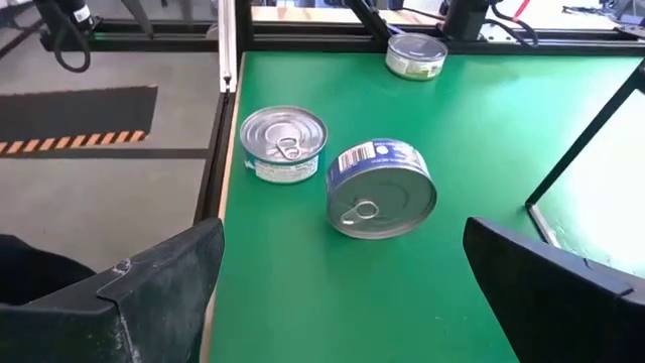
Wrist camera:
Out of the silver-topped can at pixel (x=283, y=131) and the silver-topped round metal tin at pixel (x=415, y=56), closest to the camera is the silver-topped can.
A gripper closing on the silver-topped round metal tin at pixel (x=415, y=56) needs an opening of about 80mm.
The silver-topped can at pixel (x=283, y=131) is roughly 78mm across.
